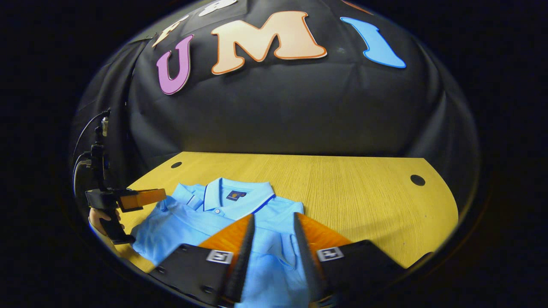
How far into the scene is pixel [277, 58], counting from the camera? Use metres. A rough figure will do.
0.30 metres.

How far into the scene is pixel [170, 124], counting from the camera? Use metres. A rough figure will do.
0.49 metres.

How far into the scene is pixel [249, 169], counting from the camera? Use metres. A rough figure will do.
0.41 metres.

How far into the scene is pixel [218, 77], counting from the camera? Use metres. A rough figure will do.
0.36 metres.

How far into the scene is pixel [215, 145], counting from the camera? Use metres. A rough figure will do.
0.52 metres.

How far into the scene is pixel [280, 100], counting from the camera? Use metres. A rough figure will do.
0.37 metres.

